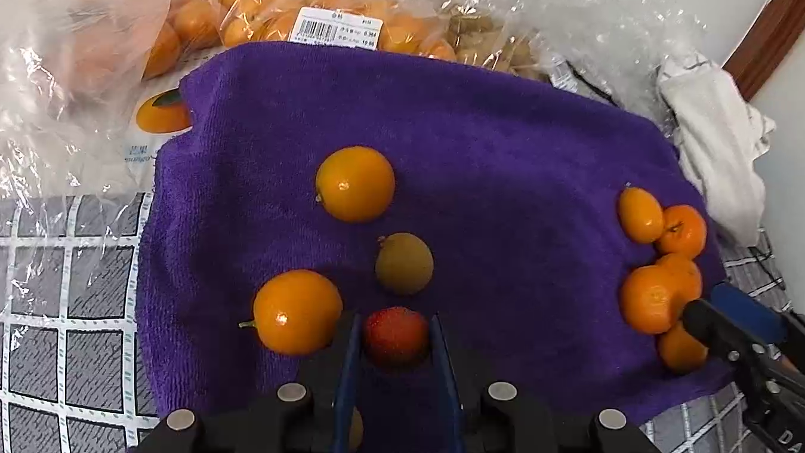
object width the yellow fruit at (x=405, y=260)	0.02 m.
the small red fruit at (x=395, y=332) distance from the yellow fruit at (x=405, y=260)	0.04 m.
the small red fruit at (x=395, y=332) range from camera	0.11 m.
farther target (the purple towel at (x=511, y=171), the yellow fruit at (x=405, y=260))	The purple towel.
